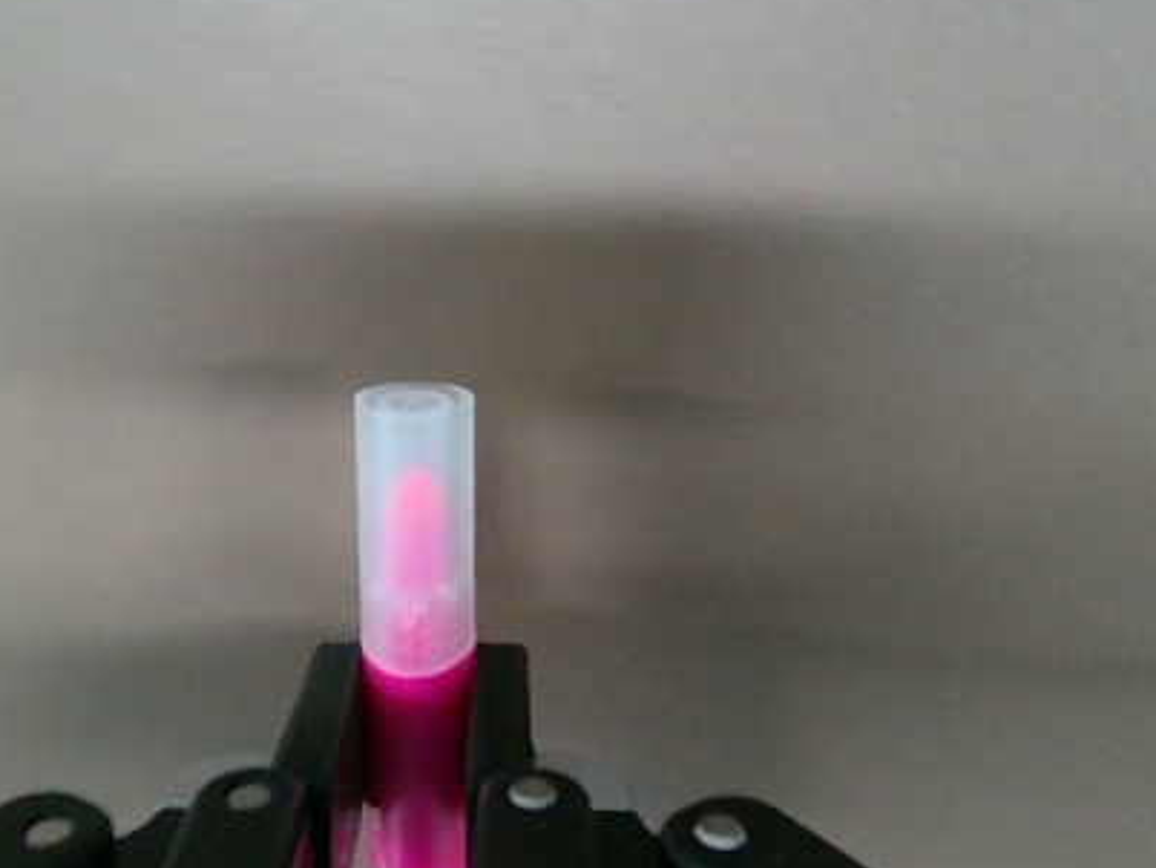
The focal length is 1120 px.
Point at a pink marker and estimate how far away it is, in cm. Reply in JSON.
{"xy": [415, 507], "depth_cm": 14.2}
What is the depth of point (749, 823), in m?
0.109
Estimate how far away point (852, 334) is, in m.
0.169
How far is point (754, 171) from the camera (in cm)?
16.4
